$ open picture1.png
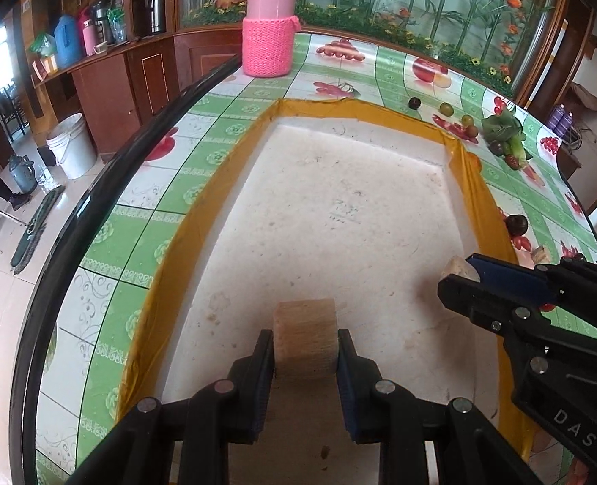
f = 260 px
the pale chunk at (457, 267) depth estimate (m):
0.116
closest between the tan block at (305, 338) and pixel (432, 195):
tan block at (305, 338)
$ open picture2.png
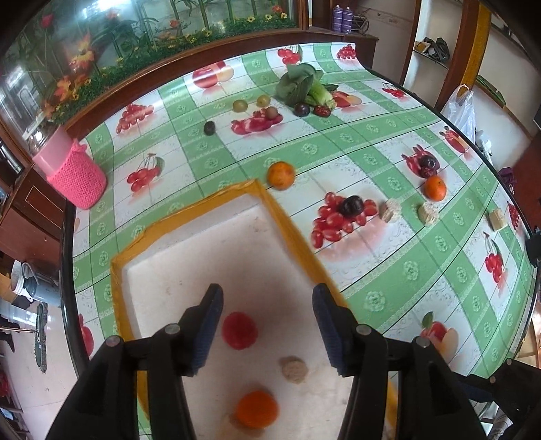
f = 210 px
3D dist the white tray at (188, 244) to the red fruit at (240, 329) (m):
0.110
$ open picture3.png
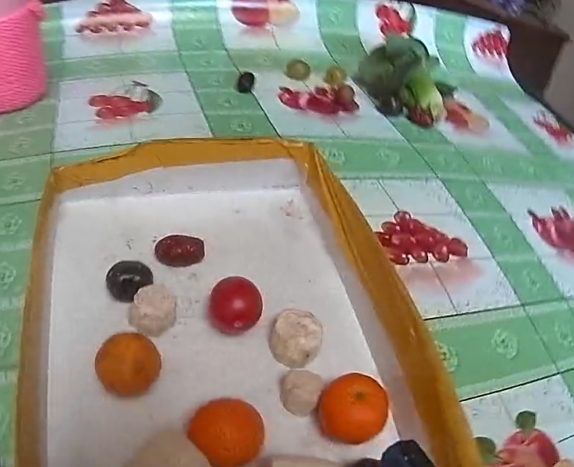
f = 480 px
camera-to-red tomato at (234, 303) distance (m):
0.251
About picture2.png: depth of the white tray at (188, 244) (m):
0.216
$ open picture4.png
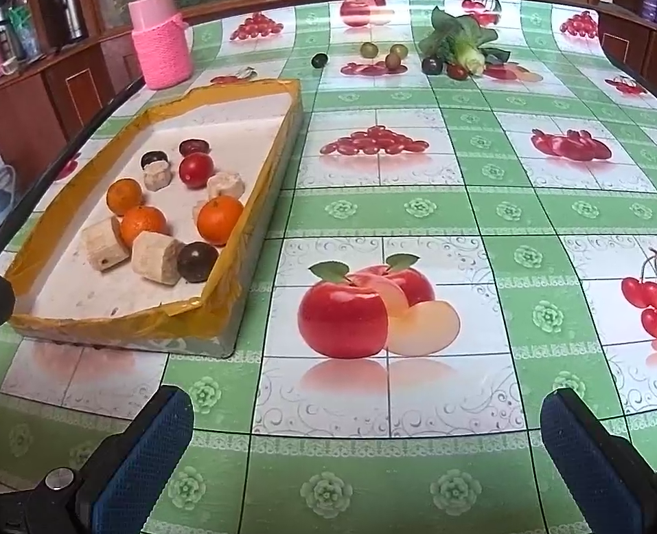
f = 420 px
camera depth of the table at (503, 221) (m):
0.285
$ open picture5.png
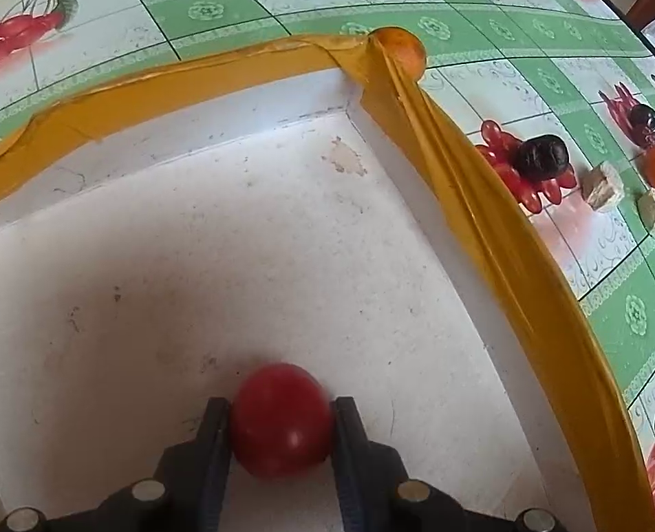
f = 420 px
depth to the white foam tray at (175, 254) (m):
0.138
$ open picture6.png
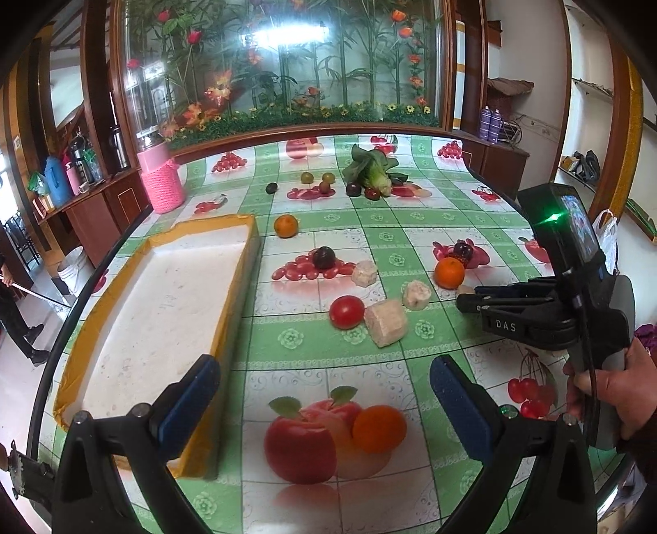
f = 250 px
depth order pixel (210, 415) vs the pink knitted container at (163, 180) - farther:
pink knitted container at (163, 180)
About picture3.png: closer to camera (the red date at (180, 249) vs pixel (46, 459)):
pixel (46, 459)
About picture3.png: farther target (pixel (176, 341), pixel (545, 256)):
pixel (545, 256)
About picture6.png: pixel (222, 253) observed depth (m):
0.317
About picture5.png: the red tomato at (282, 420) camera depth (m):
0.099
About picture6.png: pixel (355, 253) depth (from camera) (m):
0.307
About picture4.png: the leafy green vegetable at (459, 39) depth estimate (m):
0.475
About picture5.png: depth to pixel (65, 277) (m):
0.125
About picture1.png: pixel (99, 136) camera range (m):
1.128
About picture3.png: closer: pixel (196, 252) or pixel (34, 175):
pixel (196, 252)
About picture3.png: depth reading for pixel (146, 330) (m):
0.248
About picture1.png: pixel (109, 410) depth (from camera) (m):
0.092
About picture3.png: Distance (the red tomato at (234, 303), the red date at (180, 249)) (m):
0.058
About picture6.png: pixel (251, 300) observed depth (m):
0.257
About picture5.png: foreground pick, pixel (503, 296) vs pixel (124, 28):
pixel (503, 296)
